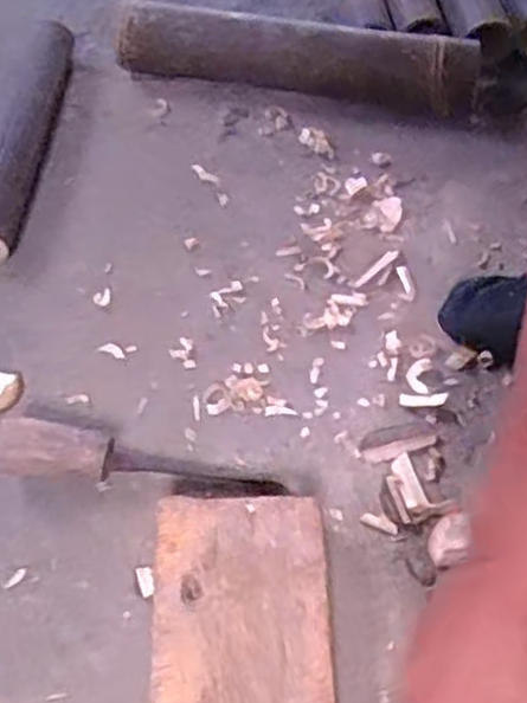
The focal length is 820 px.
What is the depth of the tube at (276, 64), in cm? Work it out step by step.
Endpoints: (116, 39), (477, 80)
True span ≈ 38.6 cm
Span in the image = √((477 − 116)² + (80 − 39)²) = 363 px
Distance = focal length × true span / span in the image = 820 × 38.6 / 363 = 87.2 cm
